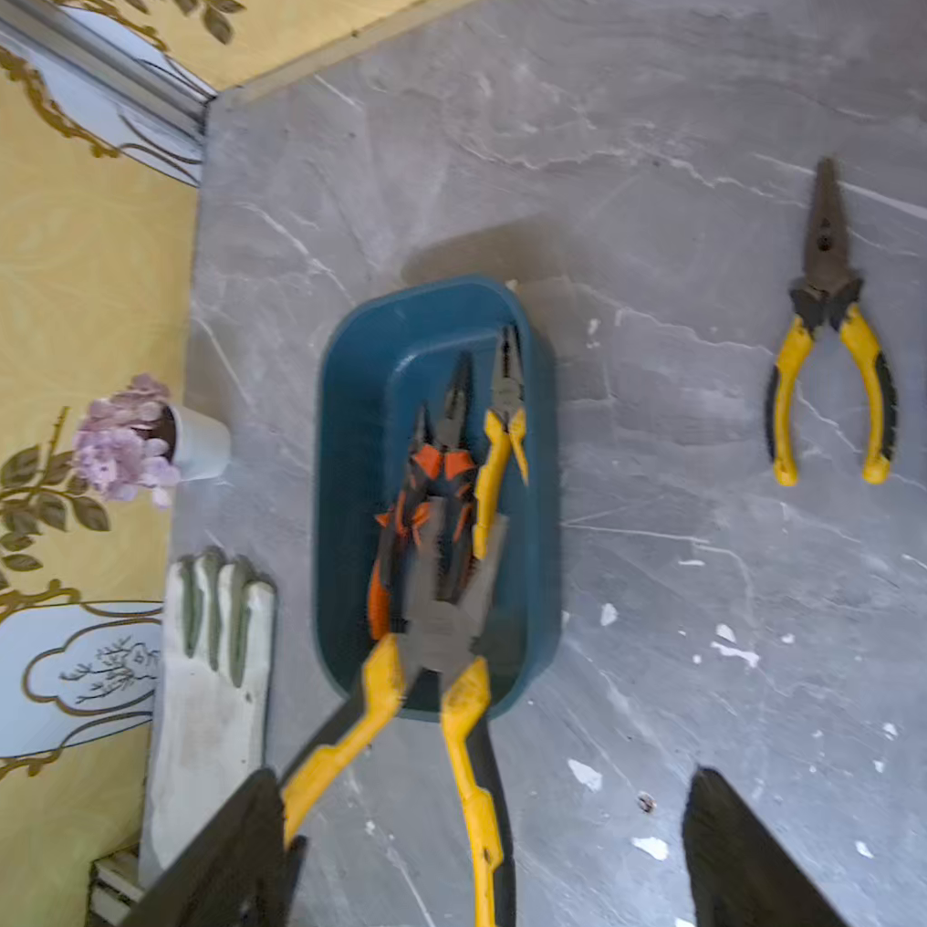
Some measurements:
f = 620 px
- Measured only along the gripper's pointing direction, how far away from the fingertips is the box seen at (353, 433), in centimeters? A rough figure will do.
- Along the tool axis, the box seen at (353, 433) sits beyond the tool tip by 34 cm.
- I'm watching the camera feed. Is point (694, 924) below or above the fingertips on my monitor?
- Point (694, 924) appears below the fingertips in the picture.
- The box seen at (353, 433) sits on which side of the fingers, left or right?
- To line up with the box seen at (353, 433), the gripper must shift left.
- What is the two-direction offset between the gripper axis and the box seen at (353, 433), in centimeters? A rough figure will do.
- The in-plane displacement from the gripper axis to the box seen at (353, 433) amounts to 9 cm left and 10 cm down.
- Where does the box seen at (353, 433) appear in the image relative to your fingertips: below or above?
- In the image, the box seen at (353, 433) is above the fingertips.
